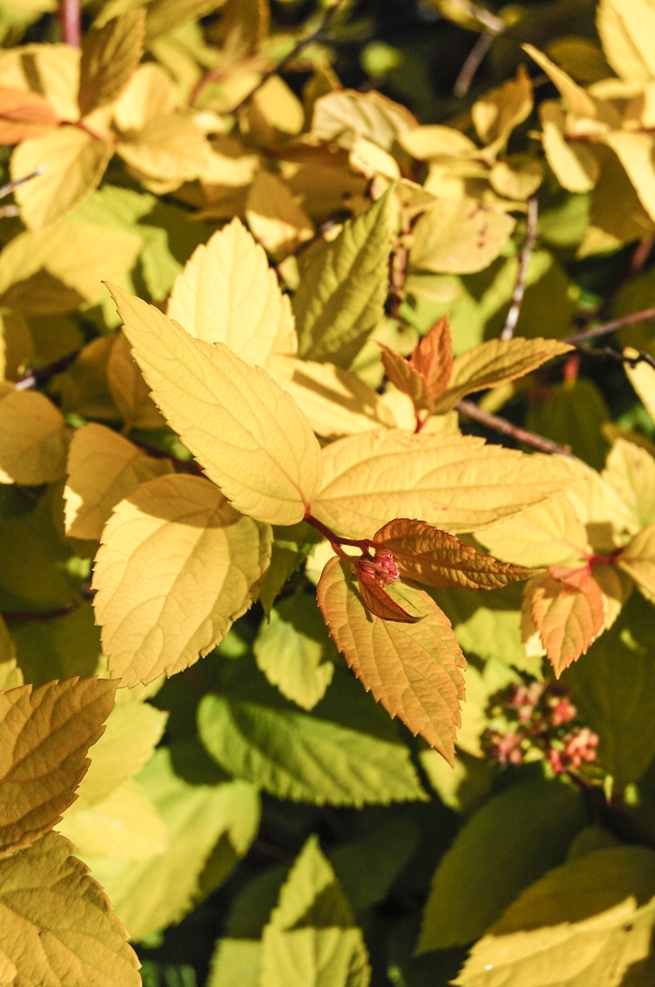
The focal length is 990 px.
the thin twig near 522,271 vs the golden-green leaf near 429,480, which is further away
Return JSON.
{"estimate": "thin twig"}

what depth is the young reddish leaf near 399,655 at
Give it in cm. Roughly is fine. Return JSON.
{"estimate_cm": 15}

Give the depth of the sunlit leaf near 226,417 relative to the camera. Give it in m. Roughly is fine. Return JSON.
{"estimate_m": 0.15}

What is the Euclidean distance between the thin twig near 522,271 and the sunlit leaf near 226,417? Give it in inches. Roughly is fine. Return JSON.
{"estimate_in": 4}

